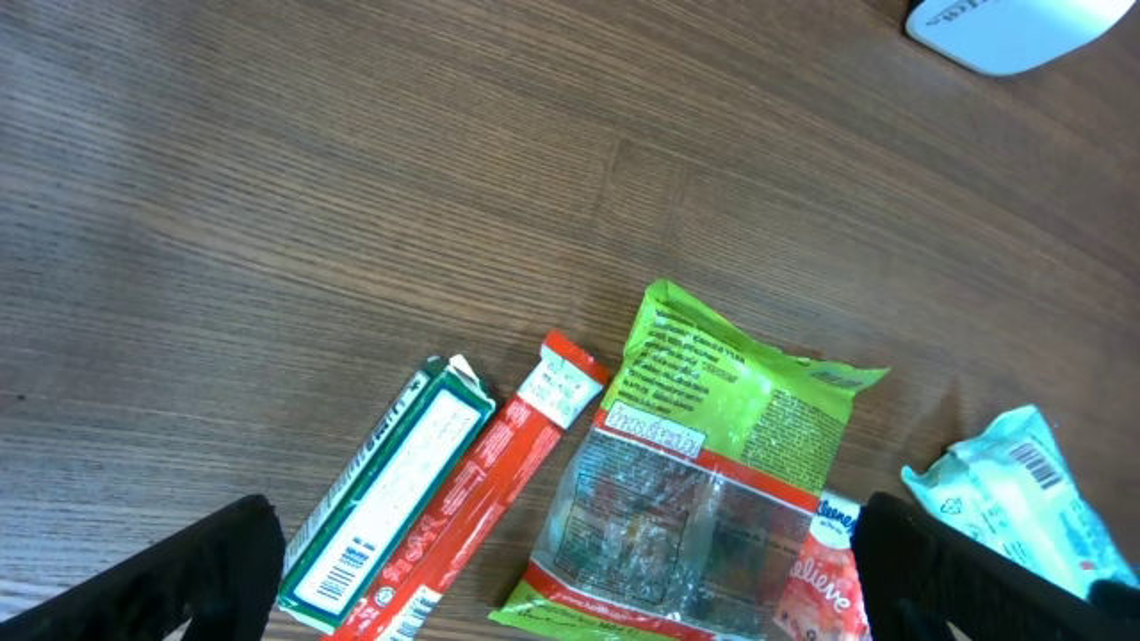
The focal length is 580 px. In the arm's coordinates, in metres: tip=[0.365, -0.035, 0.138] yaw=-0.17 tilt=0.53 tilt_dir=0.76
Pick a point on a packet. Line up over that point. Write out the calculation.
Packet: at (686, 499)
Going straight down, the gripper lands at: (459, 402)
Gap right in the image ≈ 0.104 m
Gap up in the image ≈ -0.053 m
Image right, in the arm's axes = (cos(yaw), sin(yaw)) = (cos(-0.17), sin(-0.17)) = (0.986, -0.169)
Image up, in the arm's axes = (-sin(yaw), cos(yaw)) = (0.169, 0.986)
Move = gap right * image right + gap up * image up = 0.104 * (0.986, -0.169) + (-0.053) * (0.169, 0.986) = (0.094, -0.070) m
New position = tip + move = (0.365, -0.035) + (0.094, -0.070) = (0.459, -0.105) m
Length of the move = sqrt(0.094^2 + (-0.070)^2) = 0.117 m
Lined up before moving (within 0.02 m)? 0.117 >= 0.02, so no
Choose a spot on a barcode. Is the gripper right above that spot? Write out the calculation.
Barcode: at (1026, 454)
Going straight down, the gripper lands at: (459, 402)
Gap right in the image ≈ 0.306 m
Gap up in the image ≈ -0.047 m
Image right, in the arm's axes = (cos(yaw), sin(yaw)) = (cos(-0.17), sin(-0.17)) = (0.986, -0.169)
Image up, in the arm's axes = (-sin(yaw), cos(yaw)) = (0.169, 0.986)
Move = gap right * image right + gap up * image up = 0.306 * (0.986, -0.169) + (-0.047) * (0.169, 0.986) = (0.294, -0.098) m
New position = tip + move = (0.365, -0.035) + (0.294, -0.098) = (0.659, -0.133) m
Length of the move = sqrt(0.294^2 + (-0.098)^2) = 0.310 m
Lined up (within 0.02 m)? 0.310 >= 0.02, so no
